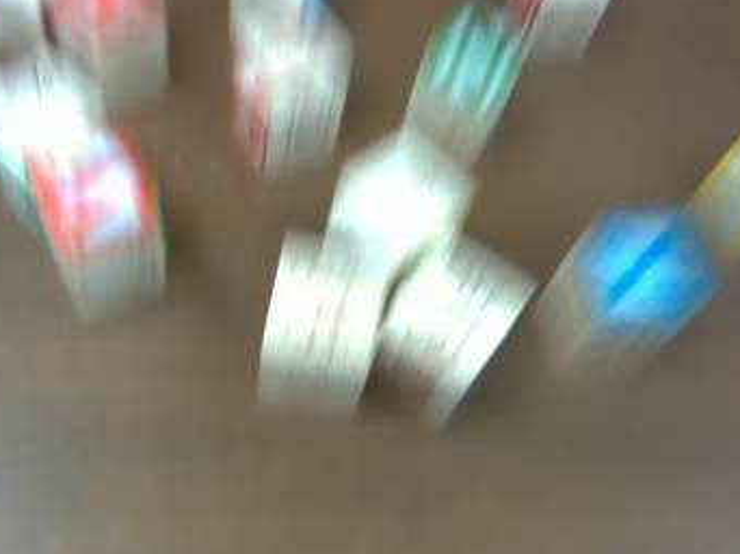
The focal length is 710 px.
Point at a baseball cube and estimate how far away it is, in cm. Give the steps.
Pixel: (89, 182)
Edge pixels: (82, 150), (128, 308)
Size in the image = √((128 − 82)² + (308 − 150)²) = 165 px
Actual size ≈ 4.7 cm
Distance = focal length × actual size / size in the image = 710 × 4.7 / 165 = 20.2 cm
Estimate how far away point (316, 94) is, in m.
0.235
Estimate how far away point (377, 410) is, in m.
0.206
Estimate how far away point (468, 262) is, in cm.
19.4
